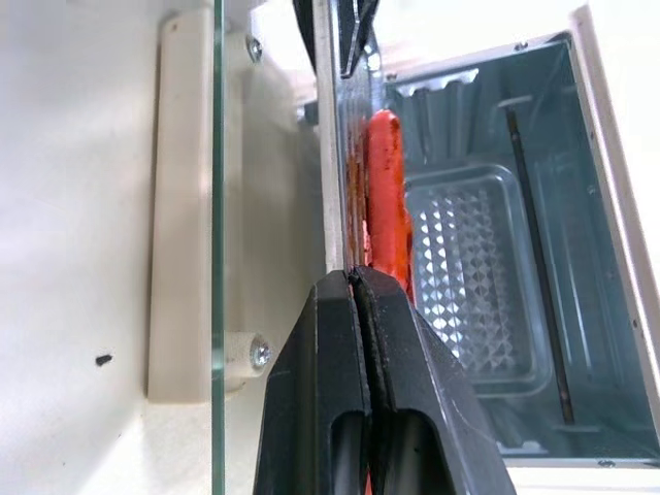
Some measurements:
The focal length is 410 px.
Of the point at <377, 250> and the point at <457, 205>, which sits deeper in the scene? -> the point at <457, 205>
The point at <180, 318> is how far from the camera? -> 14.9 centimeters
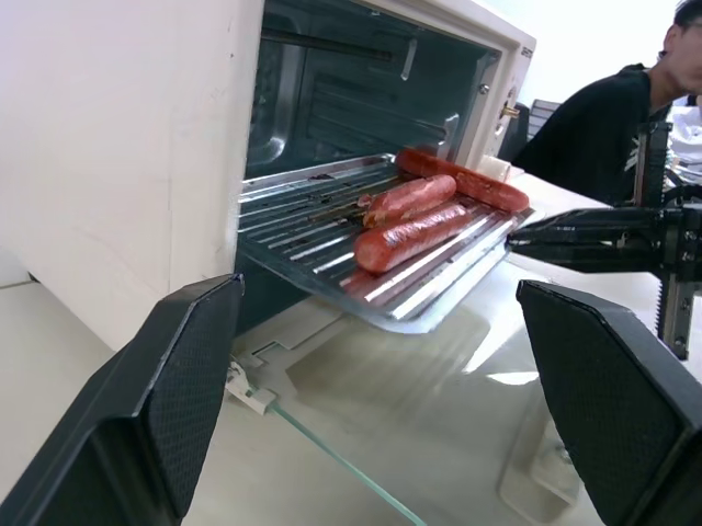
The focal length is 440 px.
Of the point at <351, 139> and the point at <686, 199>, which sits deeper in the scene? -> the point at <351, 139>
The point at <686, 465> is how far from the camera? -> 5.7 centimeters
